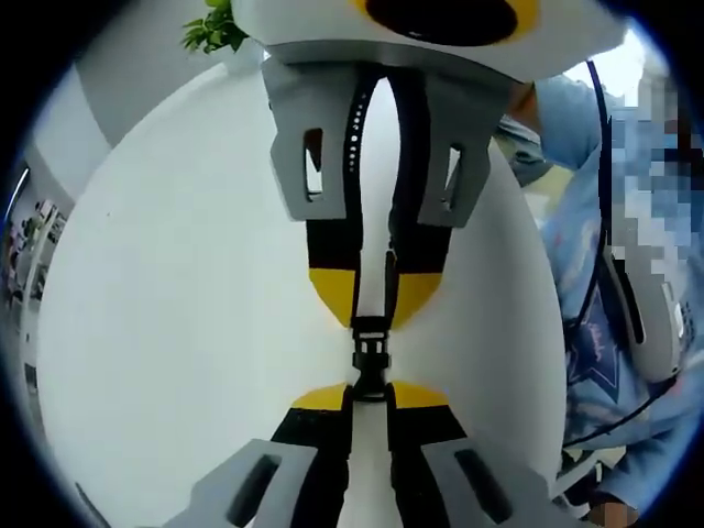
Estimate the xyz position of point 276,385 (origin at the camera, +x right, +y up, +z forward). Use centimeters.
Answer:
(-5.1, -6.5, 12.1)

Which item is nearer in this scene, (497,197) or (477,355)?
(477,355)

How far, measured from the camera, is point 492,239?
162 mm

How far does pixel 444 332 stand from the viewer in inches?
5.26

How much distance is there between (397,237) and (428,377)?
0.085 metres

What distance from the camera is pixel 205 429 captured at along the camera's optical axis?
0.340 feet

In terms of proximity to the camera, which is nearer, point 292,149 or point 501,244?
point 292,149

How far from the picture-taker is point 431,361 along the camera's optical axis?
12.7cm

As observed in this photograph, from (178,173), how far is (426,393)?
1.136ft

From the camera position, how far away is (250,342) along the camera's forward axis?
131 mm

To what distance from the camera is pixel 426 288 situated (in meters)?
0.102

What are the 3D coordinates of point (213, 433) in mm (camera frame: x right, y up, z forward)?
(-98, -104, 103)

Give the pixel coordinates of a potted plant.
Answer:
[215, 28]

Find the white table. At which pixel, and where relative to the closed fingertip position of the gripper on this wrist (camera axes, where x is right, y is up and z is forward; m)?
[187,330], offset (-0.126, 0.010, 0.008)

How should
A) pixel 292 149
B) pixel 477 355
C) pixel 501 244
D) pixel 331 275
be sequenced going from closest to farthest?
pixel 292 149 < pixel 331 275 < pixel 477 355 < pixel 501 244

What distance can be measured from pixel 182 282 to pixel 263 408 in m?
0.120

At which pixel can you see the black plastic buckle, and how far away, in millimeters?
[371, 359], 122 millimeters

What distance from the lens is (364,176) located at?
0.188 m

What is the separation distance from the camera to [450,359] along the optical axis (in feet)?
0.416
